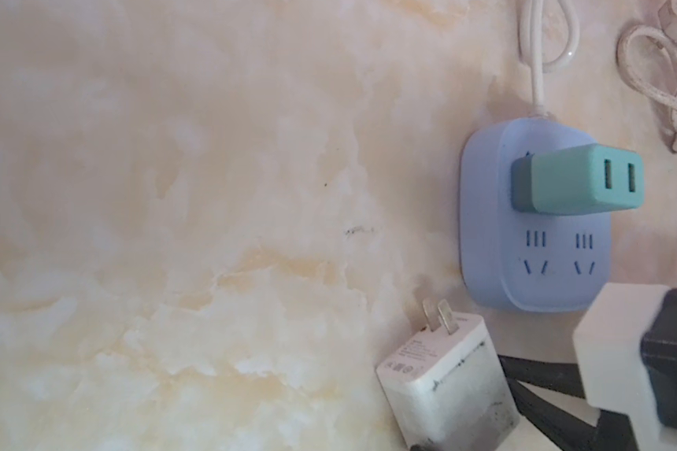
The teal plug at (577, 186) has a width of 1.2 in.
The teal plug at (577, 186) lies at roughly 9.4 in from the camera.
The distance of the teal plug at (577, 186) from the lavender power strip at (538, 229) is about 1.8 in.
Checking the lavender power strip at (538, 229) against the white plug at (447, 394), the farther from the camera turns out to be the lavender power strip.
